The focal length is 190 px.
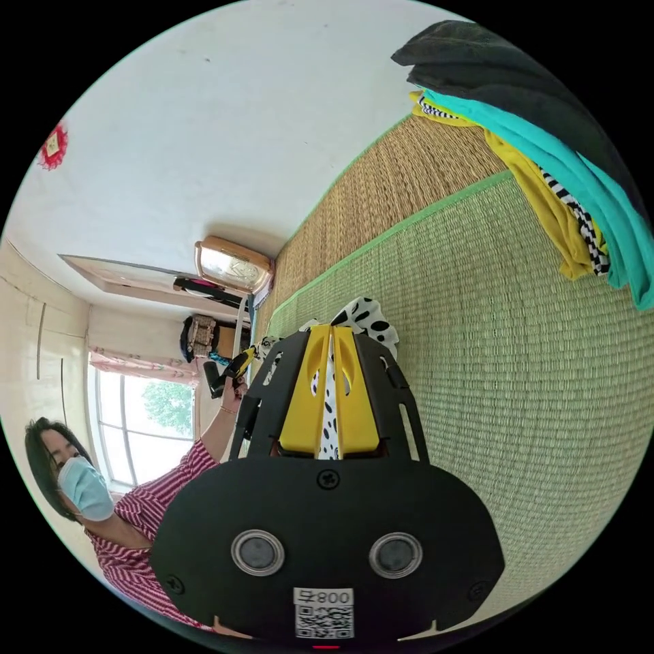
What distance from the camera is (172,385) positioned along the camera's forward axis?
7.163 feet

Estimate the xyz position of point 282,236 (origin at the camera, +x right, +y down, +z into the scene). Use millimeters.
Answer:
(-176, -368, 673)

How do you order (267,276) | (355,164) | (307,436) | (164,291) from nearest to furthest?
(307,436) < (355,164) < (267,276) < (164,291)

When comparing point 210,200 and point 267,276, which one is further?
point 267,276

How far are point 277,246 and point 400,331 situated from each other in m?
0.686

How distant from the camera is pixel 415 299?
21.8cm

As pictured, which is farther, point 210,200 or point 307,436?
point 210,200

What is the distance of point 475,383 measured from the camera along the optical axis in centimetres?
14.6

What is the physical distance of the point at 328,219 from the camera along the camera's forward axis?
43.7cm

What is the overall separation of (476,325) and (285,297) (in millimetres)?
574

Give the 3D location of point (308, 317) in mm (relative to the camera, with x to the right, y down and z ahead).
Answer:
(-47, -36, 453)

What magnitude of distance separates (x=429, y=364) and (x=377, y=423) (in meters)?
0.158

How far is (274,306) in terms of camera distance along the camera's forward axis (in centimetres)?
73.1

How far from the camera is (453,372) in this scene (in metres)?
0.168

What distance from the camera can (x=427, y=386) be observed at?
0.627 ft

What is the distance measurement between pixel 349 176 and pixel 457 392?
48.3 cm

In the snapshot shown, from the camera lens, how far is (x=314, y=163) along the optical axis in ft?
1.207

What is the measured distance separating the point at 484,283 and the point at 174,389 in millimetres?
3281

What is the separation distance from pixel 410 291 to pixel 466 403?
144 millimetres

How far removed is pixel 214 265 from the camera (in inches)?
30.72

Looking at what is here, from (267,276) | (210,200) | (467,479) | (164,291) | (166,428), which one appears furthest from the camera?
(166,428)

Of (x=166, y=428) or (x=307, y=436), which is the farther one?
(x=166, y=428)

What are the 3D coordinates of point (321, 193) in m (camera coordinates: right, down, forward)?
(-0.018, -0.401, 0.471)
